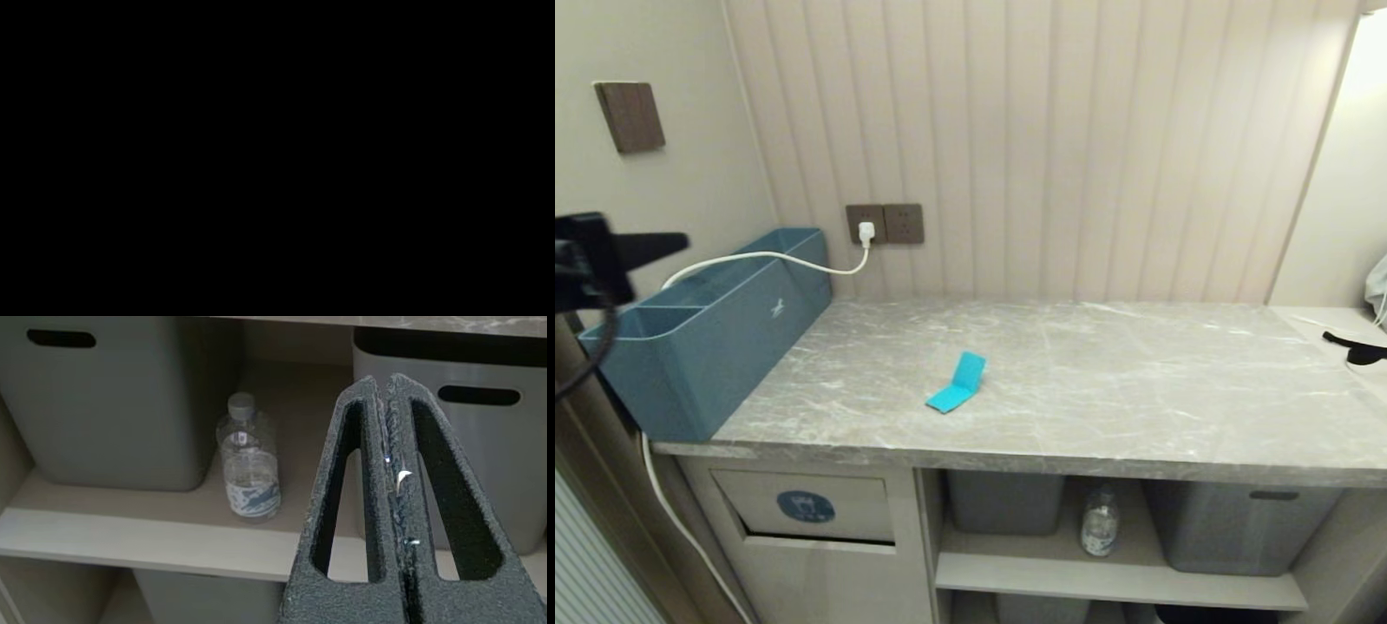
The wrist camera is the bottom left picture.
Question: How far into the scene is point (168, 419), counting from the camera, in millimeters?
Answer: 751mm

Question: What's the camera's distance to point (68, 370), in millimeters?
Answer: 708mm

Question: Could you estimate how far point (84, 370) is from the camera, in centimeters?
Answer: 70.4cm

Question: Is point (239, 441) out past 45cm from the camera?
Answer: Yep

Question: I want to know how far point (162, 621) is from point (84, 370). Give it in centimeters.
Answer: 53.8cm

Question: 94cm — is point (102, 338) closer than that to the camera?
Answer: Yep

